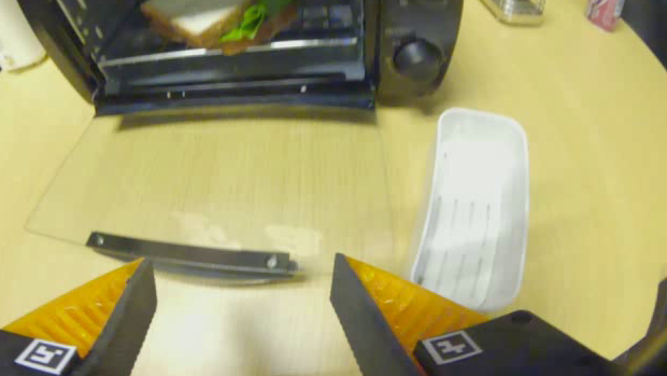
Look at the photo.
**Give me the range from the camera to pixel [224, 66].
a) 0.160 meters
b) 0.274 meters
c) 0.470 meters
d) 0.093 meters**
b

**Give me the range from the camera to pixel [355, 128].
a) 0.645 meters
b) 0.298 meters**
b

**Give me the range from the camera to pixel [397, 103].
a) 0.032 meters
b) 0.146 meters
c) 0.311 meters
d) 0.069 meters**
c

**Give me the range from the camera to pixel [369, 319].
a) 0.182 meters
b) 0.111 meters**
b

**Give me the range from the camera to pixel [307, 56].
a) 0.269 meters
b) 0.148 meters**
a

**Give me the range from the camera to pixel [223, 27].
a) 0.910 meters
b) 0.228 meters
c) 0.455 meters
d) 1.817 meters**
b

